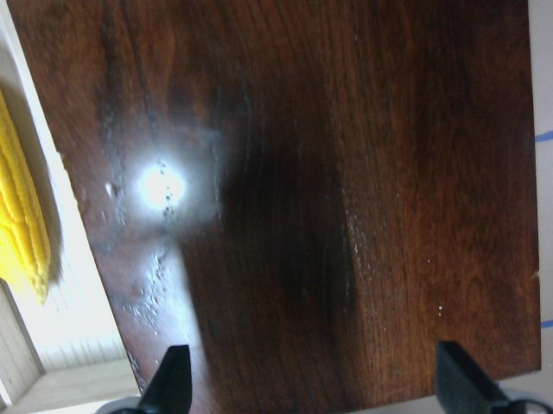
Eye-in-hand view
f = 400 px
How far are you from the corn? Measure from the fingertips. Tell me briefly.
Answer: About 22.7 centimeters straight-line.
